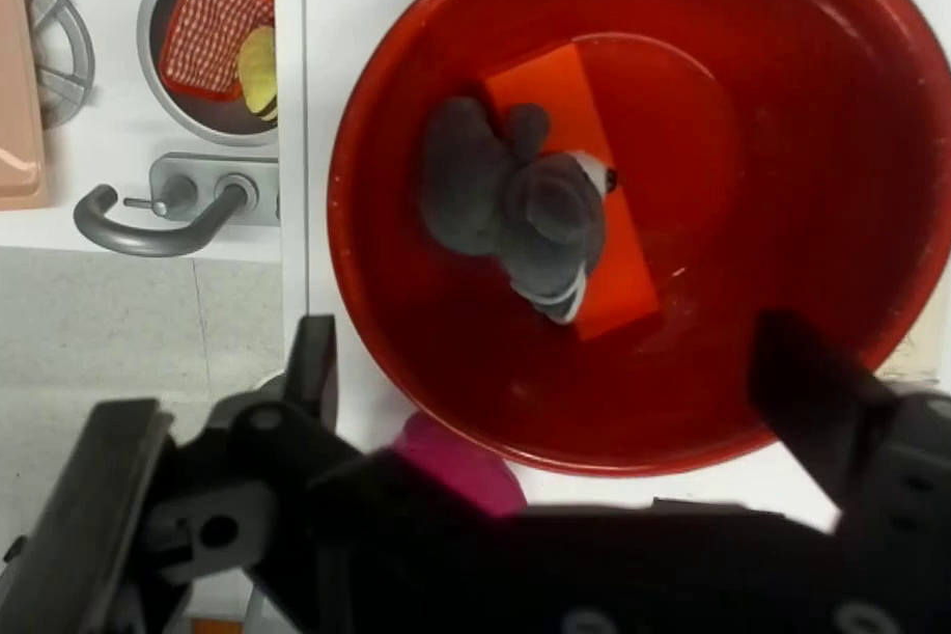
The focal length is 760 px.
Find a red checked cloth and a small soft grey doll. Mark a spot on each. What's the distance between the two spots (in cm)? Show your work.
Red checked cloth: at (224, 4), depth ≈ 61.8 cm
Small soft grey doll: at (509, 199), depth ≈ 20.5 cm
Difference in the image plane ≈ 26.0 cm
Depth difference = 61.8 − 20.5 = 41.3 cm
Distance = √(difference in the image plane² + depth difference²) = √(26.0² + 41.3²) = 48.8 cm
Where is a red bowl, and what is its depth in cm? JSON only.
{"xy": [772, 85], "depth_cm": 21.8}
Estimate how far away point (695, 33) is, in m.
0.219
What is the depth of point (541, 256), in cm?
19.9
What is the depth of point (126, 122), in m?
0.648
